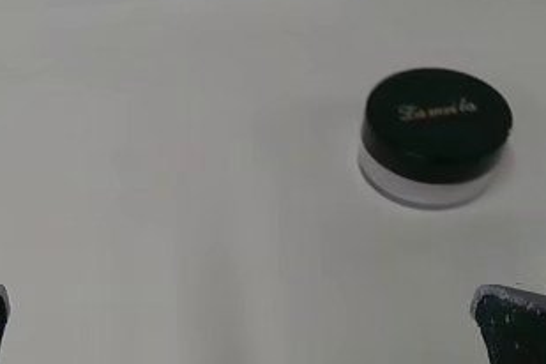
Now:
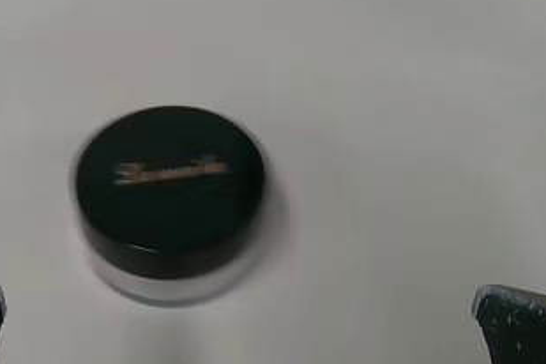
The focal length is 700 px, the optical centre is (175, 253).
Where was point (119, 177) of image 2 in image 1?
[400, 115]
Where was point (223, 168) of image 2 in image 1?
[473, 108]
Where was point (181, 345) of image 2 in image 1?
[454, 234]
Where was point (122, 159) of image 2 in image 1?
[402, 102]
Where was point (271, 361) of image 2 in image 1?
[525, 241]
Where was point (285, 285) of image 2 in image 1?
[521, 193]
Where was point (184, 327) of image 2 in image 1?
[453, 222]
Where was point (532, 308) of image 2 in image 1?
on the gripper
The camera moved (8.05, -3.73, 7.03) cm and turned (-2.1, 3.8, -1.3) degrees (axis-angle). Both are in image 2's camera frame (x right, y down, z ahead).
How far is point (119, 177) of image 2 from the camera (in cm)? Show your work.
Same point in image 1: (400, 115)
Lens distortion: small
Corrected for the turn = (400, 115) rotated by (2.1, -3.8, 1.3) degrees = (355, 96)
Shift in x = 355 − 119 = 236 px
Pixels from centre = 355 − 175 = 180 px
Depth = (focal length × move right − pixels from centre × move ahead) / shift = (700 × 8.05 − 180 × 7.03) / 236 = (5635 − 1265.4) / 236 = 4369.6 / 236 = 18.5 cm
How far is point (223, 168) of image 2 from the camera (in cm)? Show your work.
Same point in image 1: (473, 108)
Lens distortion: small
Corrected for the turn = (473, 108) rotated by (2.1, -3.8, 1.3) degrees = (425, 91)
Shift in x = 425 − 223 = 202 px
Pixels from centre = 425 − 175 = 250 px
Depth = (focal length × move right − pixels from centre × move ahead) / shift = (700 × 8.05 − 250 × 7.03) / 202 = (5635 − 1757.5) / 202 = 3877.5 / 202 = 19.2 cm
